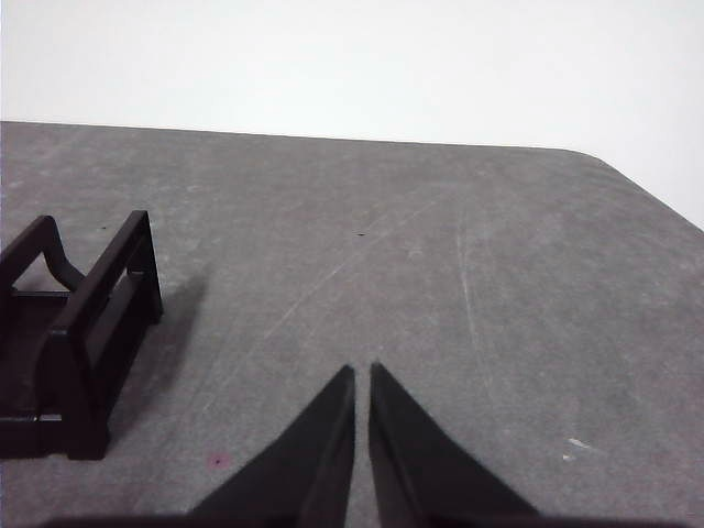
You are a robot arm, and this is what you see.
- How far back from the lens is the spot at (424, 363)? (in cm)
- Roughly 31.8 cm.
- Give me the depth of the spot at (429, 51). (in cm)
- Approximately 64.1 cm.
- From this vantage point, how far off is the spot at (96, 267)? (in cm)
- Close to 24.6 cm.
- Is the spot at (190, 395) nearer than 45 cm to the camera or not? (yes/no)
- yes
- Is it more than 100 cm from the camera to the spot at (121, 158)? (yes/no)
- no
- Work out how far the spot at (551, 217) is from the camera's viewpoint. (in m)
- Maybe 0.531 m.
